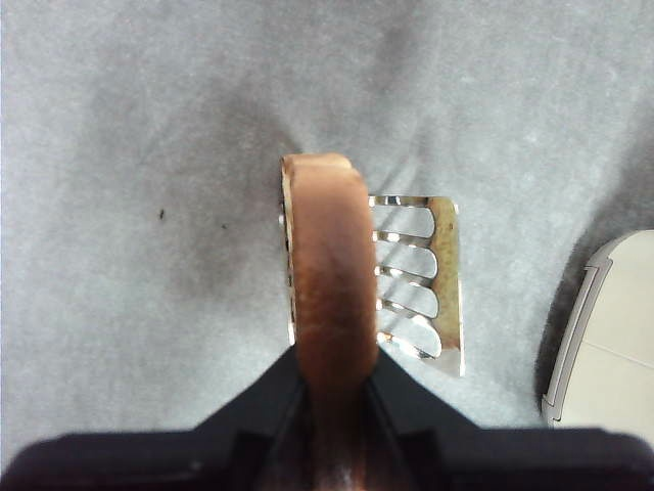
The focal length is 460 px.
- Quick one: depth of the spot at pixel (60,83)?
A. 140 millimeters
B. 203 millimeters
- B
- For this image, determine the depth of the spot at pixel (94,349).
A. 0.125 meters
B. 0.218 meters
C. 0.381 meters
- B
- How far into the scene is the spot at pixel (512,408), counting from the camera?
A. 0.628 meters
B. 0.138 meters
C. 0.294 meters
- C
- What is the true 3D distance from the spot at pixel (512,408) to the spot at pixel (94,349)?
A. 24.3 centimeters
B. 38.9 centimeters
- A
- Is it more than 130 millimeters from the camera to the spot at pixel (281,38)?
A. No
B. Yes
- B
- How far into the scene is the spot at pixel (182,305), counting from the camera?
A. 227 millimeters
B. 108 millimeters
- A
